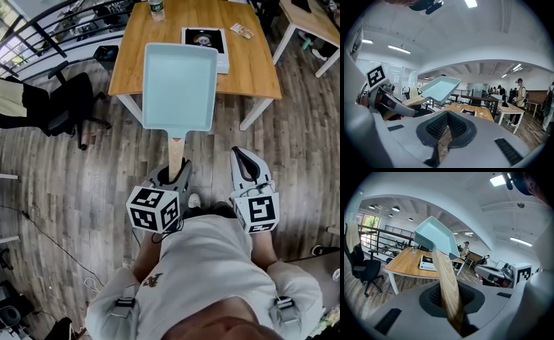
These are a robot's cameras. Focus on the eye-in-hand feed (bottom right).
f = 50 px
Question: From where this photo was taken, how far away is the stove at column 427, row 263?
Answer: 0.68 metres

Question: From where this photo was taken, how far away is the spot at pixel column 470, row 266?
Answer: 4.23 metres

Question: From where this photo was taken, how far away is the handle at column 447, row 287?
Answer: 0.08 metres

Question: From where this photo was taken, how far away is the spot at pixel column 479, row 252?
Answer: 4.10 metres

Question: From where this photo was taken, how far away is the spot at pixel column 493, row 237?
Answer: 2.62 metres

Question: From where this photo was taken, how far away is the spot at pixel column 493, row 257?
Answer: 2.98 metres

Question: Distance from the handle at column 447, row 287 to the stove at column 427, row 263?
Answer: 0.68 metres

